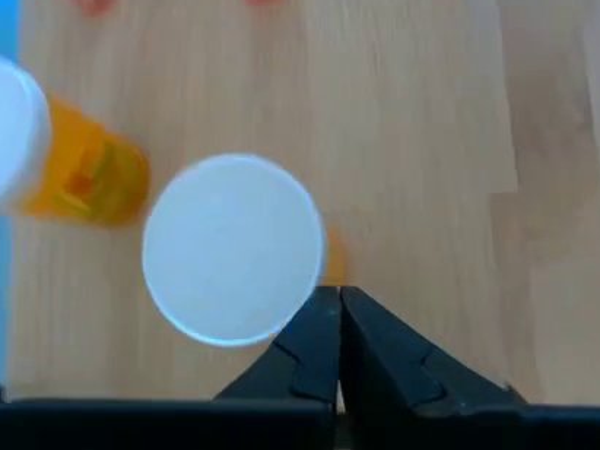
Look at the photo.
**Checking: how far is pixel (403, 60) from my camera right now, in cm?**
That's 18cm.

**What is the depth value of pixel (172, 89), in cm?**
I'd say 20cm.

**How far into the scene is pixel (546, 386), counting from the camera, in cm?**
Estimated at 28cm.

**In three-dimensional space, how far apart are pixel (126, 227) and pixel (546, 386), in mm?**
That's roughly 254mm.

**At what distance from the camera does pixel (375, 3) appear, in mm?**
Its depth is about 185mm.

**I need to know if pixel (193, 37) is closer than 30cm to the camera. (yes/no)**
Yes.

